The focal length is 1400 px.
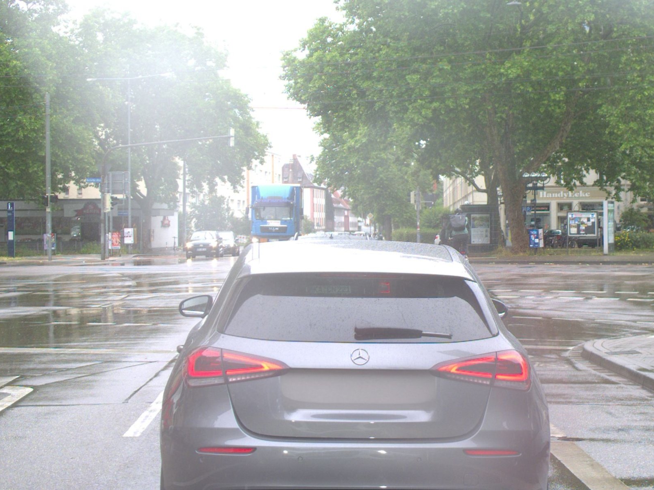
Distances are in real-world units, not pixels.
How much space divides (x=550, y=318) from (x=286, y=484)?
4.28 feet

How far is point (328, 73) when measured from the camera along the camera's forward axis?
63.5m

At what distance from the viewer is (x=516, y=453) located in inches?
228

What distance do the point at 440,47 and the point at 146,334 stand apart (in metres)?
57.6

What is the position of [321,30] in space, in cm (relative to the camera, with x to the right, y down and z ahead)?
(-26, -1016, 6664)

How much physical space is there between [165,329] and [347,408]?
83 cm

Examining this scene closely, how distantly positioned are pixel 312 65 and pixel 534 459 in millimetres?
59544

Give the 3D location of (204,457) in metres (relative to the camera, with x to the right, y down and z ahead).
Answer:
(-0.51, 0.87, 5.80)

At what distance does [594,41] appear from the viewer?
63.1 metres

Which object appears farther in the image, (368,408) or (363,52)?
(363,52)

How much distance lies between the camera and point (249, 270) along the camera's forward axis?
594 centimetres

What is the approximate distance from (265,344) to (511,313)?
1032 mm

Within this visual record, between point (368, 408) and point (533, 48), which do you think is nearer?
point (368, 408)

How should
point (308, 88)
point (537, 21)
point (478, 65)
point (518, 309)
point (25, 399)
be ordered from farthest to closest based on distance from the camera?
point (537, 21) > point (308, 88) > point (478, 65) > point (25, 399) > point (518, 309)

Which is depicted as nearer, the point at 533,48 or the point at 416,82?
the point at 416,82

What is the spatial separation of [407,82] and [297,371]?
56.4m

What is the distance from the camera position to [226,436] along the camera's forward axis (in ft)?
19.1

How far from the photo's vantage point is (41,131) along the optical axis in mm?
79665

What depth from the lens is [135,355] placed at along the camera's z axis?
19.1ft

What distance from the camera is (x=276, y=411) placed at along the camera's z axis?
5.82 meters

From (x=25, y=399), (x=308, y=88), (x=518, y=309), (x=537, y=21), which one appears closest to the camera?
(x=518, y=309)

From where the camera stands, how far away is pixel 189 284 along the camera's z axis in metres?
5.87

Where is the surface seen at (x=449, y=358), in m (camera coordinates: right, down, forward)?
(0.51, 0.47, 5.86)
